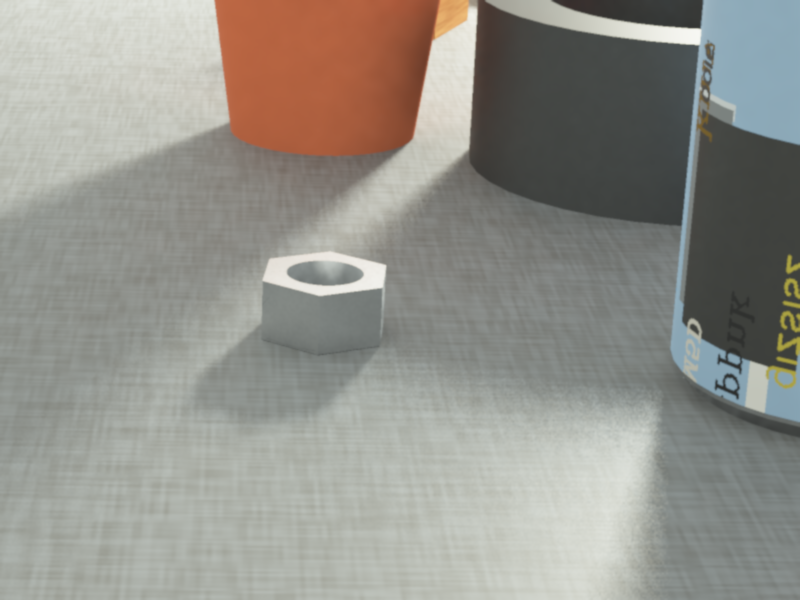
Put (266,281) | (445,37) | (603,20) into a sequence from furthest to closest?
(445,37), (603,20), (266,281)

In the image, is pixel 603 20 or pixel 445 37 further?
pixel 445 37

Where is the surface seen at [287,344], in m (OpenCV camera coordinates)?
(-0.024, 0.009, 0.441)

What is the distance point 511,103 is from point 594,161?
1.19 inches

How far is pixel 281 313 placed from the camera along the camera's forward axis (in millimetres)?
440

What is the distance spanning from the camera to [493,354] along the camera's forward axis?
0.443 metres

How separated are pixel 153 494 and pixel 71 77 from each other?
12.29 inches

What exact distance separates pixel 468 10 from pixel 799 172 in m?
0.408

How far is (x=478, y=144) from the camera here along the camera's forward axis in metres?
0.573

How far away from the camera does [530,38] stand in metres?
0.541

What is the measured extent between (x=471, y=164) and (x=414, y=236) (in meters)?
0.070

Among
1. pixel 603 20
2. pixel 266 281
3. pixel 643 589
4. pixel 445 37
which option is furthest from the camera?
pixel 445 37

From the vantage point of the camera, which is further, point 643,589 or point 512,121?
point 512,121

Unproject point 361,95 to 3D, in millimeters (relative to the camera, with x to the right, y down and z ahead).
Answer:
(-11, -57, 579)

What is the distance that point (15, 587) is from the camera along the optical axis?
33.5 cm

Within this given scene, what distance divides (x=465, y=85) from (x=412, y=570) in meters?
0.345

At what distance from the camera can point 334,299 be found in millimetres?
435

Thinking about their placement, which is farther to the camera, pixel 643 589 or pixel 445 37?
pixel 445 37

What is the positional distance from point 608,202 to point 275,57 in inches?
4.11

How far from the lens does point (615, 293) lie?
484 mm

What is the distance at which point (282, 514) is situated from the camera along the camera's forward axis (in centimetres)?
36.5

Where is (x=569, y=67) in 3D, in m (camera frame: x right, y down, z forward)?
(0.044, -0.060, 0.534)

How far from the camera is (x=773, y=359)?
0.402 metres
